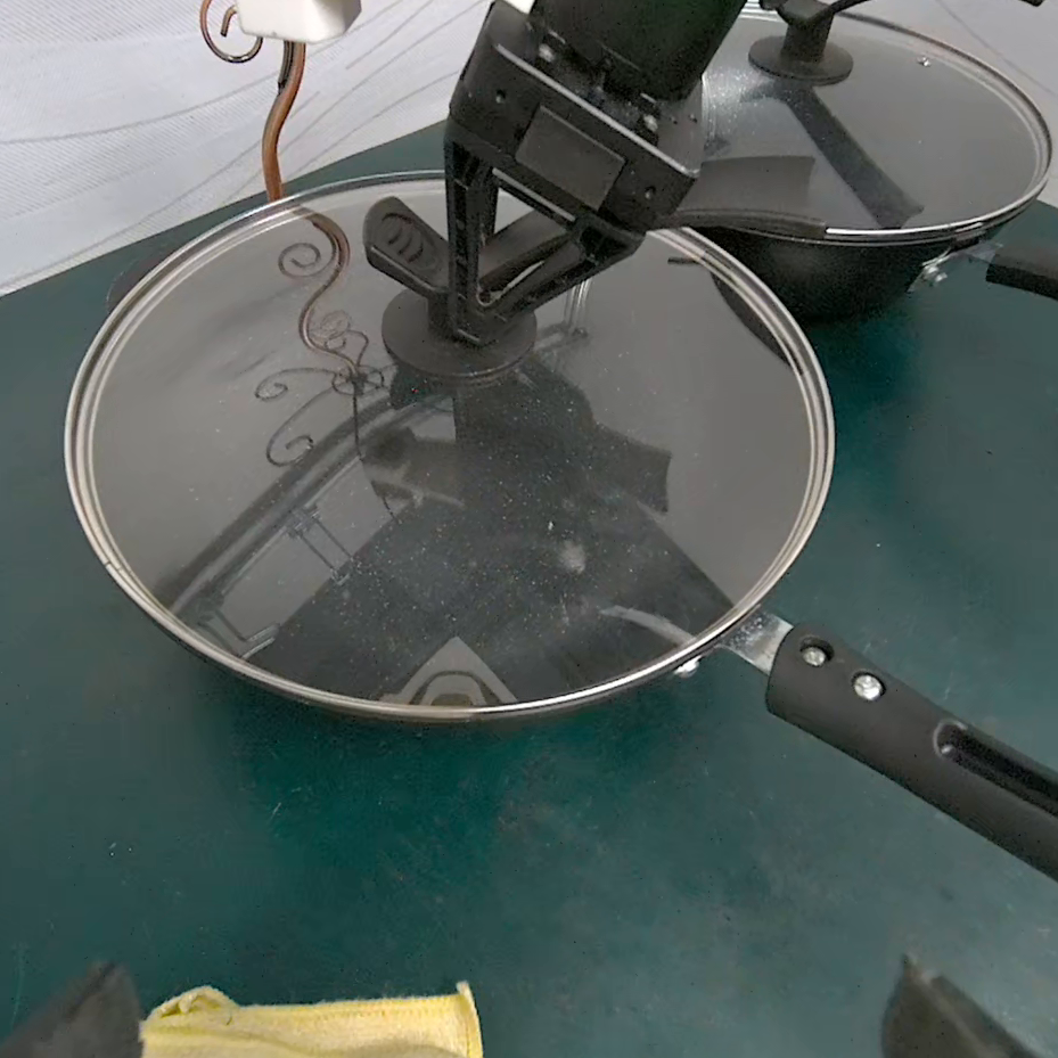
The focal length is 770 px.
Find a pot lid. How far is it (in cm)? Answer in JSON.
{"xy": [494, 530], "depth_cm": 29.3}
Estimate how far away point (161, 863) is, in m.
0.289
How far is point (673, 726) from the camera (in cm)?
32.7
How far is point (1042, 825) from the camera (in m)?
0.200
